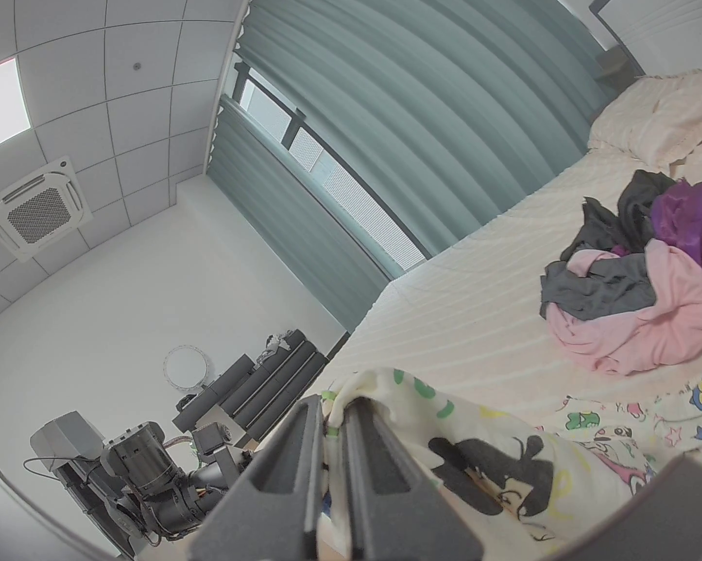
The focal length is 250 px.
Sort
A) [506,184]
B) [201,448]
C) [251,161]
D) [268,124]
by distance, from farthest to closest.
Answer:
1. [251,161]
2. [268,124]
3. [506,184]
4. [201,448]

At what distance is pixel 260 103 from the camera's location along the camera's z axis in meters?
2.02

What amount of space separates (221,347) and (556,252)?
9.758 feet

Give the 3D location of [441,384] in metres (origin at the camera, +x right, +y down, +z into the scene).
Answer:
(0.230, 0.259, 0.596)

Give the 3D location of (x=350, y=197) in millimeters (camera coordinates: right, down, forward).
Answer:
(-2, -731, 2148)

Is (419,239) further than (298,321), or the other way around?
(298,321)

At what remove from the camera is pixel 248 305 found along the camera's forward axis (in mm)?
2889

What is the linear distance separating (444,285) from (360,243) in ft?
4.08

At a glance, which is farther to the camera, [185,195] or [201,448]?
[185,195]

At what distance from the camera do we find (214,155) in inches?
104.59

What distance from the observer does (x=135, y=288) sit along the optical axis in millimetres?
2309

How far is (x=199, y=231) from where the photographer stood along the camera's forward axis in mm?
2905

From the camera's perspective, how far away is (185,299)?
2568mm

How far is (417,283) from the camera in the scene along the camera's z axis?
1.42 meters

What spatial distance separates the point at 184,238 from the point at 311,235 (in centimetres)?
174.5

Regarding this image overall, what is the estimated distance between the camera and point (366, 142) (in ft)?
5.52

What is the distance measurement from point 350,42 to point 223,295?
2.81 meters

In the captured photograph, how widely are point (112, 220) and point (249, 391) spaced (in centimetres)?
255.4

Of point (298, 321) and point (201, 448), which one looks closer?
point (201, 448)

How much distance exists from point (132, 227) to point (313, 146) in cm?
258.2

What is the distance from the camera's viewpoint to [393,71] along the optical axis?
1.28 meters

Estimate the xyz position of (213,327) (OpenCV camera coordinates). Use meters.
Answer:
(-1.579, 0.557, 2.620)

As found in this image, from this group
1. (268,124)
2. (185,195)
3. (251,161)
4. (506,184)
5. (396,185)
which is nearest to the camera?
(506,184)
